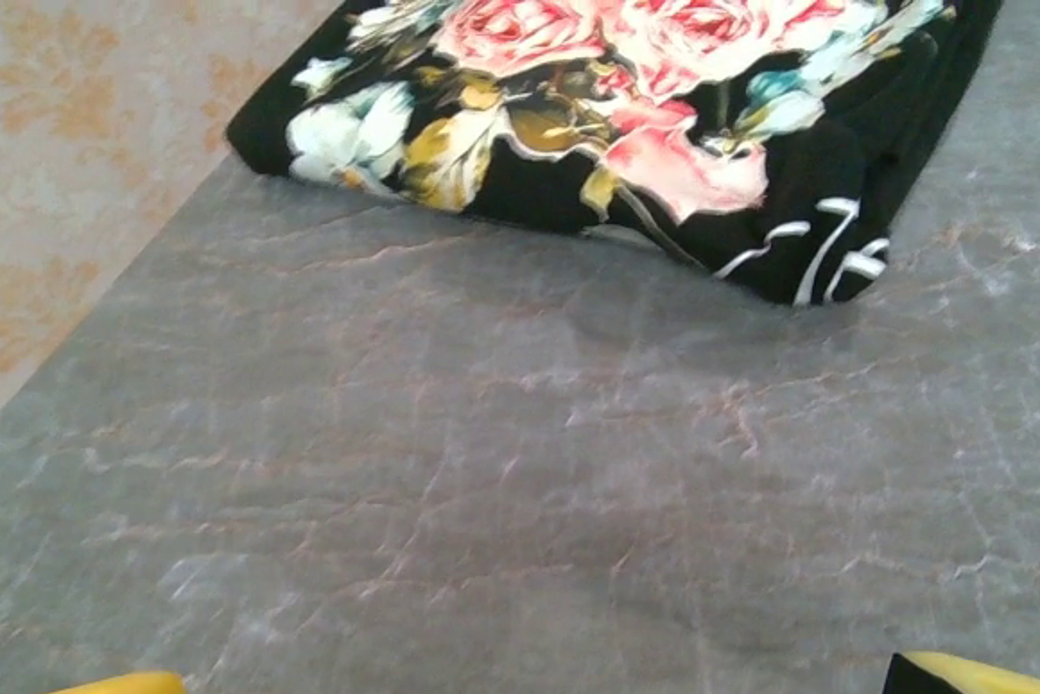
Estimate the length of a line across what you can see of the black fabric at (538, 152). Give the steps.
True size ≈ 23.9 cm
Edges: (237, 152), (933, 152)
Size in the image = 933 - 237 = 696 px
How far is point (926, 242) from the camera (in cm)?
20.9
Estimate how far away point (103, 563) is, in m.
0.20
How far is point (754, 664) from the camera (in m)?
0.16
